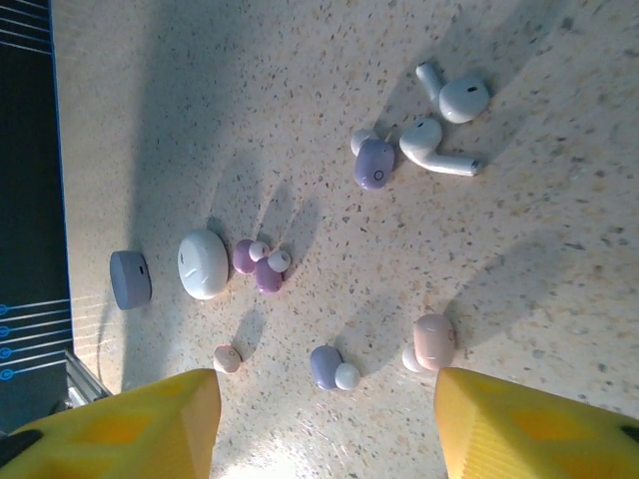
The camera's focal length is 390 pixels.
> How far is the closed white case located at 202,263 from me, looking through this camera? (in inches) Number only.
10.1
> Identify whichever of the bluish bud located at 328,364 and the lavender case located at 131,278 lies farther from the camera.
lavender case
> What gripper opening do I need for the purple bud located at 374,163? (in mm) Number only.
17
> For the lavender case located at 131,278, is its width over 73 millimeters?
no
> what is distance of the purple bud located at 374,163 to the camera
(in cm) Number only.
16.0
